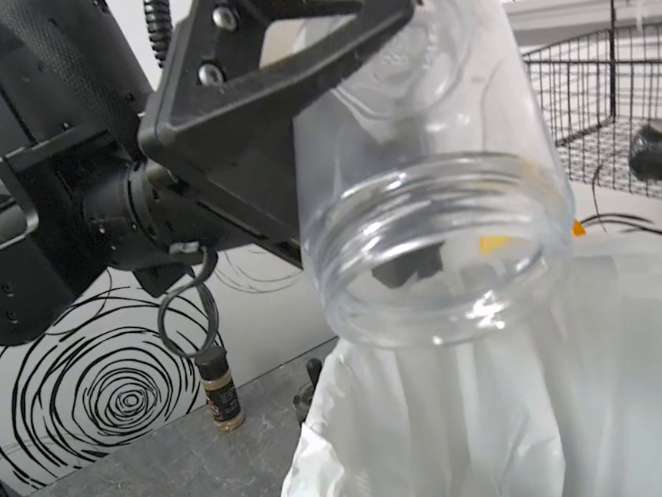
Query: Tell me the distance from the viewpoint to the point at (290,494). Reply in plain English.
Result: 22.2 centimeters from the camera.
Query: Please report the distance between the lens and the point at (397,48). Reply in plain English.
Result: Roughly 14.5 centimeters.
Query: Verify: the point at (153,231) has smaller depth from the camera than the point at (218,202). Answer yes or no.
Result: No
